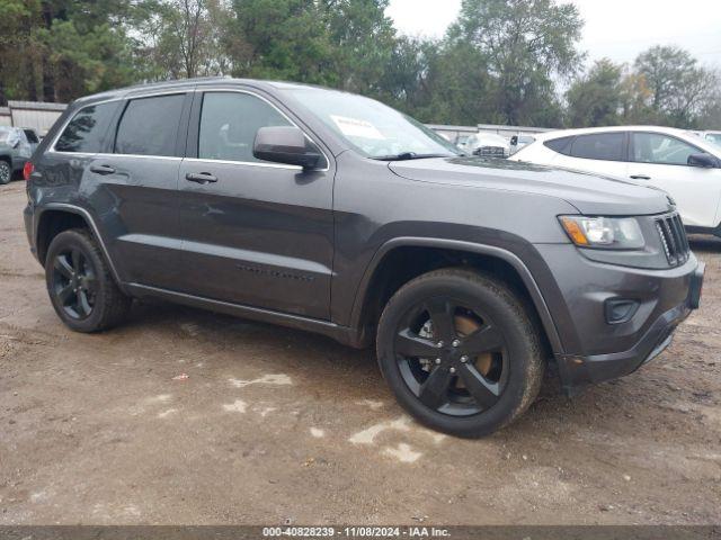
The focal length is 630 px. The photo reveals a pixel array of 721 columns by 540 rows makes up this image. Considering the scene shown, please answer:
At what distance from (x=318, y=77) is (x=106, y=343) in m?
35.7

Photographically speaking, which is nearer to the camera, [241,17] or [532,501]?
[532,501]

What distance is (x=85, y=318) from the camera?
15.2 feet

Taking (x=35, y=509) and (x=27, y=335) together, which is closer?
(x=35, y=509)

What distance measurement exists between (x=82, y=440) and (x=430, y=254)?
1986mm

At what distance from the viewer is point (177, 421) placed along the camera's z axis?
332 cm

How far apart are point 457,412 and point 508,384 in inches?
13.0

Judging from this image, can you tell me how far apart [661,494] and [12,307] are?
201 inches

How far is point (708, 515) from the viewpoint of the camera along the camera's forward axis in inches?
99.7

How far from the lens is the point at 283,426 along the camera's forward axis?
3.25 m

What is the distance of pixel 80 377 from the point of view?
3916 mm

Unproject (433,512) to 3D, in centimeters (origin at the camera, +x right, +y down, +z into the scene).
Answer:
(29, 98, 256)

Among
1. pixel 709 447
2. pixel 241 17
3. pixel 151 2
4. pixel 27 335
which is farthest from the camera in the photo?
pixel 241 17

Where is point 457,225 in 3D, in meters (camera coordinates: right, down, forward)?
(0.46, -0.21, 2.95)

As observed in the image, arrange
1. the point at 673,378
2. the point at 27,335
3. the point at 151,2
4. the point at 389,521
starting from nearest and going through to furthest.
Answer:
1. the point at 389,521
2. the point at 673,378
3. the point at 27,335
4. the point at 151,2

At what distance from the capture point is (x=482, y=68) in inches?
1943

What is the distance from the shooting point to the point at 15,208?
1171 cm

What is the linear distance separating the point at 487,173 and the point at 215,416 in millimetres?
1901

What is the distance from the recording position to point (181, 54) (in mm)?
30031

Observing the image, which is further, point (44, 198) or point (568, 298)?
point (44, 198)

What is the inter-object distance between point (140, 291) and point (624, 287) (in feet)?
10.1

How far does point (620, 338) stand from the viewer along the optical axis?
2.79m

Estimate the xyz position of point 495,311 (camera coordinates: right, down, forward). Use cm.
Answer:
(62, 19, 292)
